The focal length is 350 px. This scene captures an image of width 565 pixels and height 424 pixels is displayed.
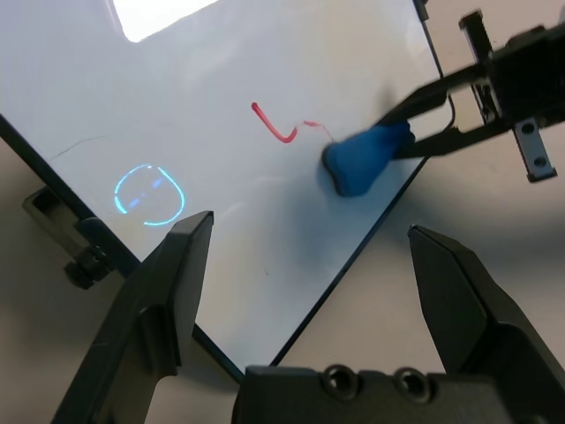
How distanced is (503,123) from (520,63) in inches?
1.28

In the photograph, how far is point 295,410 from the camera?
0.183ft

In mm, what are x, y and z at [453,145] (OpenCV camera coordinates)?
(113, -46, 230)

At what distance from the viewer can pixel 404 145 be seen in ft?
0.81

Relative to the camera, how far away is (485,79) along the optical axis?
0.20 meters

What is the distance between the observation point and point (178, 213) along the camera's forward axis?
0.15 metres

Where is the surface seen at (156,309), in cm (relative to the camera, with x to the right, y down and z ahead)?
(-2.7, 2.1, 7.5)

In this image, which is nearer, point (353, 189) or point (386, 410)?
point (386, 410)

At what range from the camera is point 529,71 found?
18.7 centimetres

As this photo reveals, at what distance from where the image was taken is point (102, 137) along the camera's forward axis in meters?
0.13

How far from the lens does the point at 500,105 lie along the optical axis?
19.7 cm

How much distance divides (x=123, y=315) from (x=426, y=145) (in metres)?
0.22

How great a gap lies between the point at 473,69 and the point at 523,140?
0.168 ft

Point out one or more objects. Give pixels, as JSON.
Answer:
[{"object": "red scribble", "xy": [285, 139]}]

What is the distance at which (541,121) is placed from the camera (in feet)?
0.64
